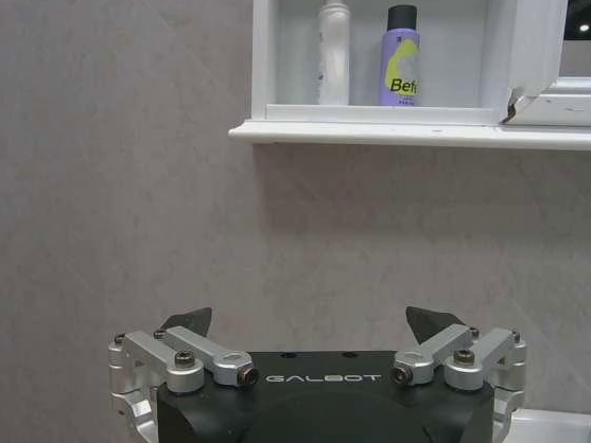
<question>i need the depth for the spot at x=103, y=432
Answer in cm. No need to be exact. Answer in JSON.</question>
<answer>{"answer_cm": 69}</answer>
<question>Tell me the distance from the viewpoint to the point at x=333, y=41. Answer in cm. No need to be exact. Answer in JSON.</question>
<answer>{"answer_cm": 50}</answer>
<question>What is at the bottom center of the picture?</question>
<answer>A black and silver robot gripper</answer>
<question>Which is nearer in depth, the spot at x=24, y=201 or the spot at x=527, y=103? Answer in JSON.</question>
<answer>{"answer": "spot at x=527, y=103"}</answer>
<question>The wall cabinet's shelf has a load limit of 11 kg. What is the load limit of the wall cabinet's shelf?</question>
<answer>The shelf's load limit is 11 kg.</answer>
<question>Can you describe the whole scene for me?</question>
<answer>A robot gripper with silver linkages points toward a plain grayish wall. Above it, a white shelf unit holds a white bottle and a purple bottle with a black cap. A bit of a white ledge or surface shows at the lower right.</answer>
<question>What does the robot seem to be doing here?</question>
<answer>It may be getting ready to reach for something on the shelf, though it isn't holding anything yet.</answer>
<question>how far away is the spot at x=103, y=432 from the spot at x=531, y=409
Answer in cm. No need to be exact. Answer in JSON.</question>
<answer>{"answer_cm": 66}</answer>
